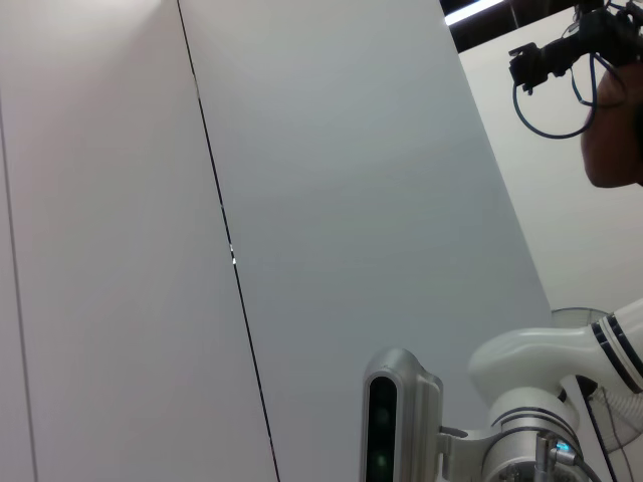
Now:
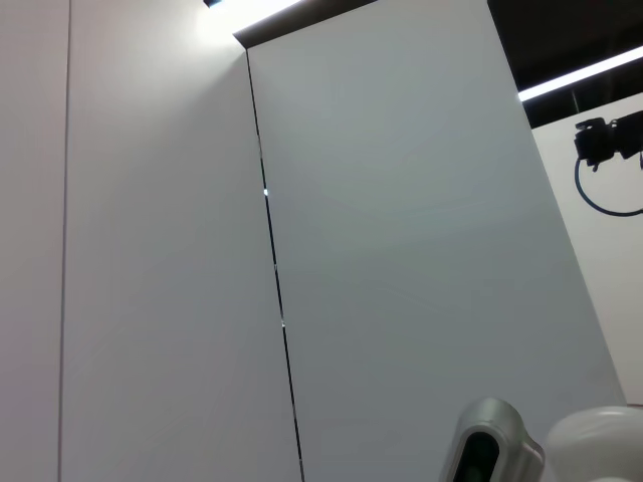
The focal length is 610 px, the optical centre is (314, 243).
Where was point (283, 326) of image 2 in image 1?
[234, 263]
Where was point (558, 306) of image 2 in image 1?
[486, 227]
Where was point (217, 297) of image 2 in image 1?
[166, 242]
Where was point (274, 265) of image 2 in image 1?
[221, 205]
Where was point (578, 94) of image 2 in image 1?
[517, 9]
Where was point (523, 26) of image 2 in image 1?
out of view
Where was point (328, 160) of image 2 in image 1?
[265, 97]
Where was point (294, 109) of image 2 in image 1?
[228, 47]
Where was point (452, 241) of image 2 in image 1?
[389, 172]
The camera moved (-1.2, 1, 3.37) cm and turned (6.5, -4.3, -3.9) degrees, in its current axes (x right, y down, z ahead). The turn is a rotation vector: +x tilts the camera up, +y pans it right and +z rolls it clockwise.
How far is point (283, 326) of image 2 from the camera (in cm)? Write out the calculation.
Same point in image 1: (234, 263)
Lens distortion: small
With the camera's turn undone = (234, 263) rotated by (-6.5, 4.3, 3.9) degrees = (276, 328)
Parallax in x = 276 - 283 = -7 px, too small to triangulate
Depth ~ 91.5 cm
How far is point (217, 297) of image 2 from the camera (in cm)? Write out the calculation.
Same point in image 1: (166, 242)
Lens distortion: small
With the camera's turn undone = (166, 242) rotated by (-6.5, 4.3, 3.9) degrees = (211, 302)
Parallax in x = 211 - 217 = -6 px, too small to triangulate
Depth ~ 76.4 cm
